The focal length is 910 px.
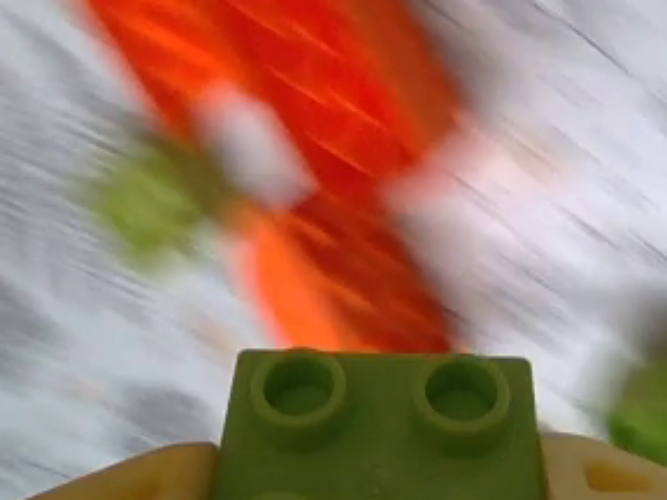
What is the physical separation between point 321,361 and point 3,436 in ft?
1.016

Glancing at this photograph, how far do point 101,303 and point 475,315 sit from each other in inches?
5.14

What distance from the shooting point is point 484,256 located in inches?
7.98

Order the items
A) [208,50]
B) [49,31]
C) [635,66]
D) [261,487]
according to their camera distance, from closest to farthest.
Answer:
[261,487] → [635,66] → [208,50] → [49,31]

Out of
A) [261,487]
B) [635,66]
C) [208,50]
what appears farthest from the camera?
[208,50]

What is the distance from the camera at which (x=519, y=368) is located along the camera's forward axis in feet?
0.309

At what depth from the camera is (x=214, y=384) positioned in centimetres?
27.7

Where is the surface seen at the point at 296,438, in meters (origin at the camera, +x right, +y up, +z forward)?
(-0.003, -0.017, 0.087)

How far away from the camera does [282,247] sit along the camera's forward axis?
7.45 inches

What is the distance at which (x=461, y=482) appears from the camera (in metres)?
0.085

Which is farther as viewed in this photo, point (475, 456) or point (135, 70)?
point (135, 70)

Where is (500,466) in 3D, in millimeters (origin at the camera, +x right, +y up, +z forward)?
(15, -20, 86)

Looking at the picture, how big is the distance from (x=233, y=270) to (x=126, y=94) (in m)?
0.055

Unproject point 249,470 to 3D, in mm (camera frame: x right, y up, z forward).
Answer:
(-8, -20, 86)

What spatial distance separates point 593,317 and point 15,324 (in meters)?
0.211

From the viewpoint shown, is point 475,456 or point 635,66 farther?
point 635,66

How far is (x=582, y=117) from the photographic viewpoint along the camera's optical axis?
0.571 ft

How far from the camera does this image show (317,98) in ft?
0.587

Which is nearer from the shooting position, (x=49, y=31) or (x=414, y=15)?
(x=414, y=15)

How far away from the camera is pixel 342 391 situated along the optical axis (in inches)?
3.48

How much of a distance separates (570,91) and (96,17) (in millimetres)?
112

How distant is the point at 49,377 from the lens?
0.328 meters
